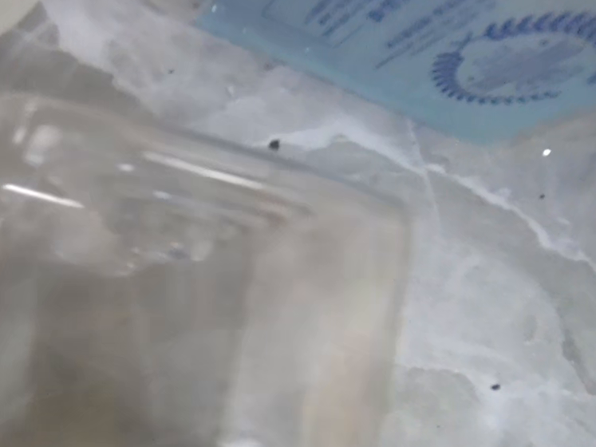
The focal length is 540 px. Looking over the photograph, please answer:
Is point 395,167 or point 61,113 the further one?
point 395,167

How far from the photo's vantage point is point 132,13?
12.0cm

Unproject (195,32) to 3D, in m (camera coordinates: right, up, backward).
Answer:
(-0.024, 0.040, -0.128)

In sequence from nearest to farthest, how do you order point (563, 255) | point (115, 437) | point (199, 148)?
point (115, 437) < point (199, 148) < point (563, 255)

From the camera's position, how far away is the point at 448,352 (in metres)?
0.155

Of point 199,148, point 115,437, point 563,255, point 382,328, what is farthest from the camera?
point 563,255

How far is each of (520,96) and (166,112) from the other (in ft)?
0.229

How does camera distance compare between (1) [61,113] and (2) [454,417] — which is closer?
(1) [61,113]

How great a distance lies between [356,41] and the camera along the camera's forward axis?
0.396ft

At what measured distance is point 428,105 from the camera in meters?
0.139

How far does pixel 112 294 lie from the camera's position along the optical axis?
0.109 meters

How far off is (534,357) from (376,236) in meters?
0.057

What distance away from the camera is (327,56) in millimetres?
127

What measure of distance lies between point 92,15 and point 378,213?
8.1 cm

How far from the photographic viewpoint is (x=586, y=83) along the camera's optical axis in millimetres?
125

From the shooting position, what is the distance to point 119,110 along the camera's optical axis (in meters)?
0.116

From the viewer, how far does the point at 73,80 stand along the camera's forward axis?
0.366ft

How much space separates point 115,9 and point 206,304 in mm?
63

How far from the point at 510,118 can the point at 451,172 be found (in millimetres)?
23

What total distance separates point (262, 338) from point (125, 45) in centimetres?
6.8

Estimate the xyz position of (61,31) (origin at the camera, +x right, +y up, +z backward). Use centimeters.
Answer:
(-4.9, 3.9, -11.1)

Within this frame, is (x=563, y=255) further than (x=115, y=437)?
Yes

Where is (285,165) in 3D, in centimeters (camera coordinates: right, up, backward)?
(-0.4, 1.2, -13.6)
